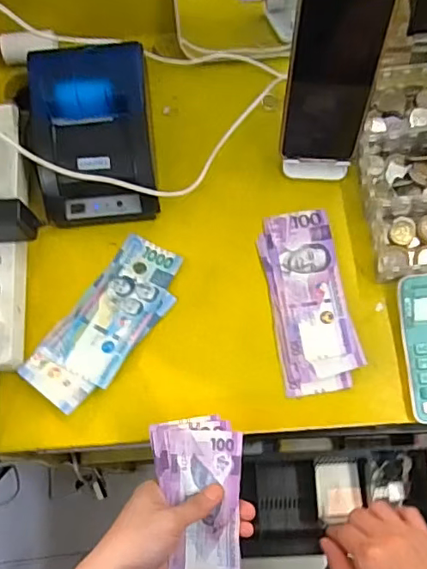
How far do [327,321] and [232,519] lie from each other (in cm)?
22.0

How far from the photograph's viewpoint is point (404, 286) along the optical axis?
21.63 inches

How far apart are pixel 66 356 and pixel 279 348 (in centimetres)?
21.4

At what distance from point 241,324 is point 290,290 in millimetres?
60

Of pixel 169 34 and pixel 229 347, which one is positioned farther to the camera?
pixel 169 34

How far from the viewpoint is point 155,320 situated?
1.843 feet

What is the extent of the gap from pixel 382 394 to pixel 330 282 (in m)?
0.125

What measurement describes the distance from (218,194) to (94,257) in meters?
0.147

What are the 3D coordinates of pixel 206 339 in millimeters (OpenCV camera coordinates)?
(-7, 58, 557)

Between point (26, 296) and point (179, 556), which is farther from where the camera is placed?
point (26, 296)

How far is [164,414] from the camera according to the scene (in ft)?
1.750

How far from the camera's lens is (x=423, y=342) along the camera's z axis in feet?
1.740

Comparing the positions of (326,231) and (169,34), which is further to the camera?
(169,34)

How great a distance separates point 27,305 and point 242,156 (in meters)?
0.275

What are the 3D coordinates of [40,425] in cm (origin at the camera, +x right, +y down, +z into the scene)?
(-17.3, 14.1, 52.4)

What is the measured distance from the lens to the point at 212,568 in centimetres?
43.9

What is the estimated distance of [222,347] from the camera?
1.819 feet

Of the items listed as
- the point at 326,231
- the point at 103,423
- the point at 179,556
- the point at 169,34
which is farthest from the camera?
the point at 169,34

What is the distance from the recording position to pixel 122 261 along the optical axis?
23.12 inches

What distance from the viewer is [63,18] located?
0.664m

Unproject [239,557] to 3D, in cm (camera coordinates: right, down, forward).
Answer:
(2.3, 23.7, 43.5)

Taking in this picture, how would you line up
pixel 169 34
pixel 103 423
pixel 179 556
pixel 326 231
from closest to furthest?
pixel 179 556 < pixel 103 423 < pixel 326 231 < pixel 169 34

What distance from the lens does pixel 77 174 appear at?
22.52 inches
